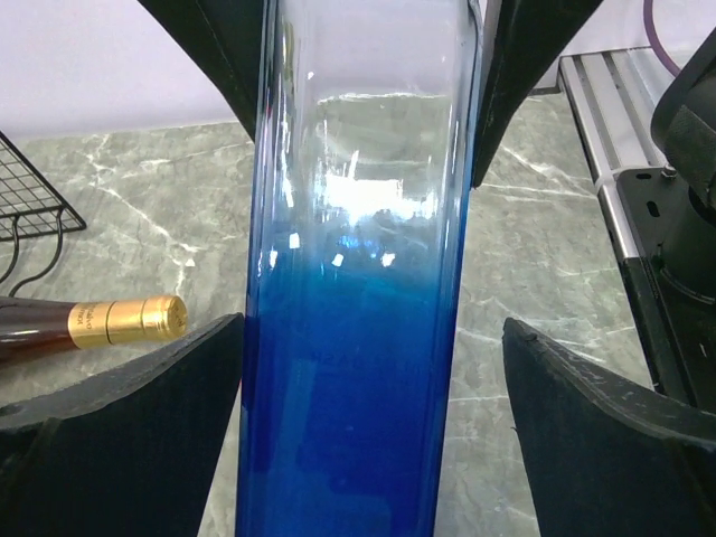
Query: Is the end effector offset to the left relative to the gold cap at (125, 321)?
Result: No
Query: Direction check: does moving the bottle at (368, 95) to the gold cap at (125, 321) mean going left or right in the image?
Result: Left
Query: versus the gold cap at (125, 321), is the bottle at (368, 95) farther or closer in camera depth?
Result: Closer
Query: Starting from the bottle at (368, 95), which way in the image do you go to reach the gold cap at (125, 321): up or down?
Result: Down
